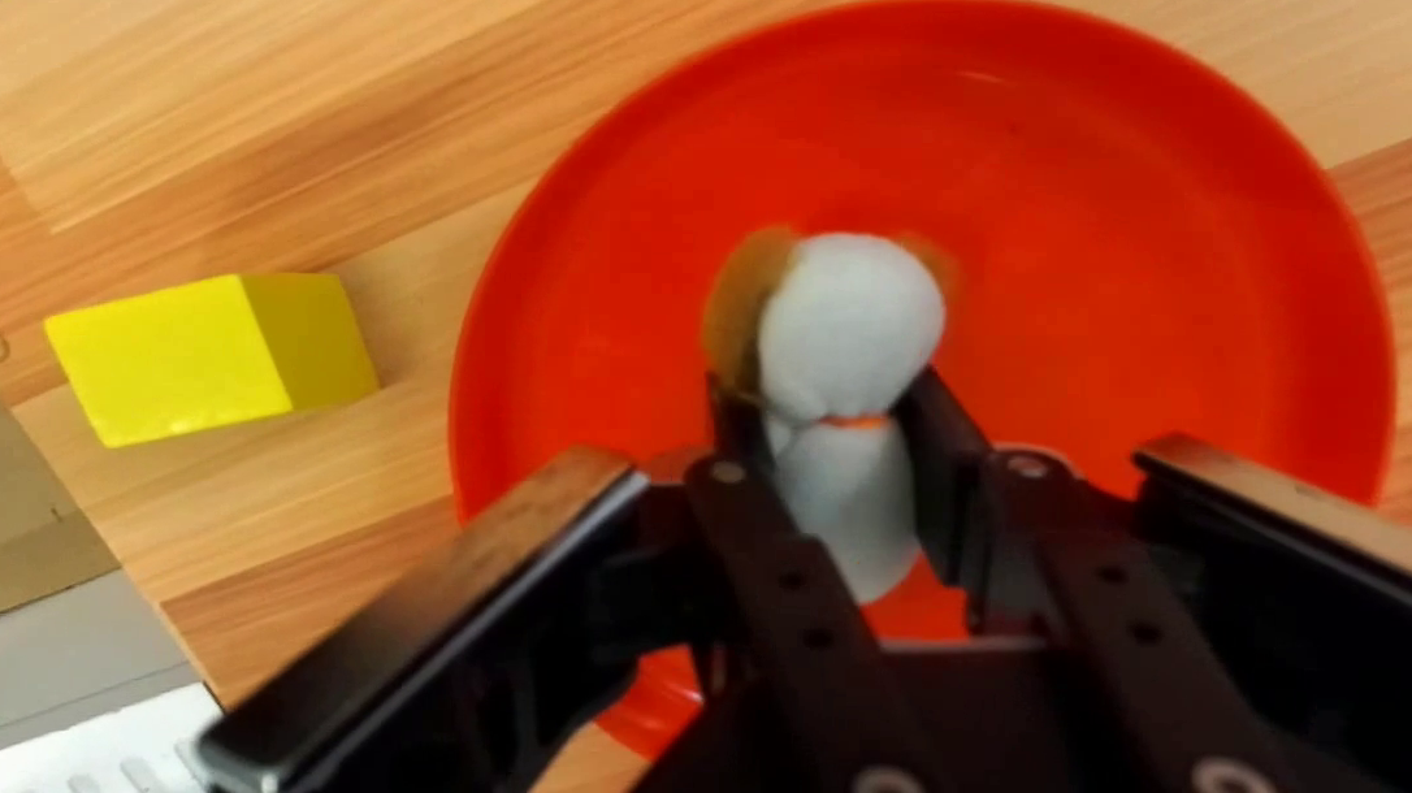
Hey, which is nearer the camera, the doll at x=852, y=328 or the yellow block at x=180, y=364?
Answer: doll
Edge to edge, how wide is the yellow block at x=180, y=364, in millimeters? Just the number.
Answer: 29
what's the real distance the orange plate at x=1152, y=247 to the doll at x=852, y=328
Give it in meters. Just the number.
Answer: 0.077
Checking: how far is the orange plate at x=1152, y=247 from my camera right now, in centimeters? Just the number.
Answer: 19.0
